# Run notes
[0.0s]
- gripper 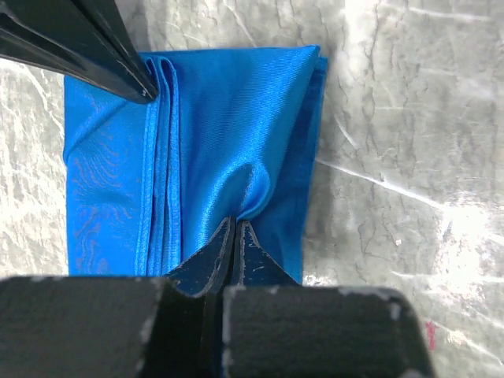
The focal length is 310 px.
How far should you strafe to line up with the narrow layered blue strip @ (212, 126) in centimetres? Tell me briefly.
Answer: It's 1.6 cm to the left.
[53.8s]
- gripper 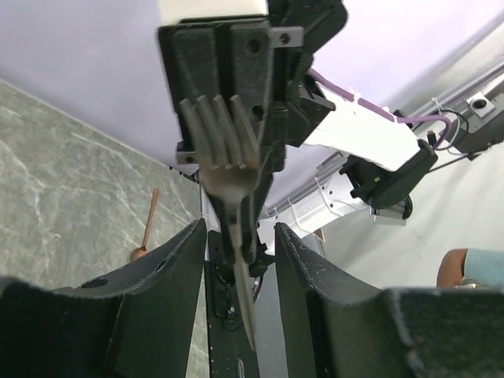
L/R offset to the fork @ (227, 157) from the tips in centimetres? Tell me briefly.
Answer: Maybe 0.7 cm to the left.
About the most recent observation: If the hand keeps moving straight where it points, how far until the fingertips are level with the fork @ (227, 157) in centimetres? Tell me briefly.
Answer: 3.3 cm.
